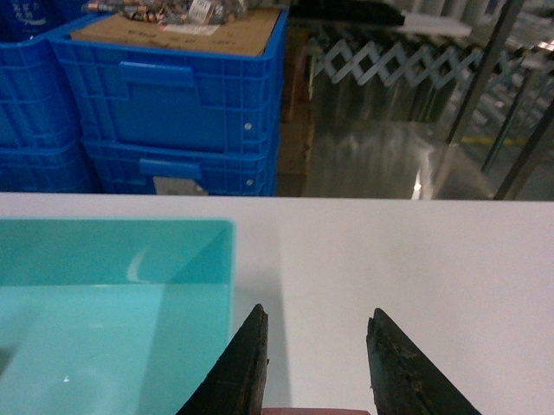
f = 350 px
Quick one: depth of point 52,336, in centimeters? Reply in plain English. The estimated depth of point 52,336 from the camera is 36.4 cm.
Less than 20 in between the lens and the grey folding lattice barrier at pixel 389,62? no
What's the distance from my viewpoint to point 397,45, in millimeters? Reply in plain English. Point 397,45 has a depth from the camera of 1317 mm.
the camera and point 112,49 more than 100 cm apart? no
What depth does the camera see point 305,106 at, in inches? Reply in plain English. The estimated depth of point 305,106 from the camera is 42.8 in.
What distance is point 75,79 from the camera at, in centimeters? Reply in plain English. From the lens, point 75,79 is about 50.2 cm away.
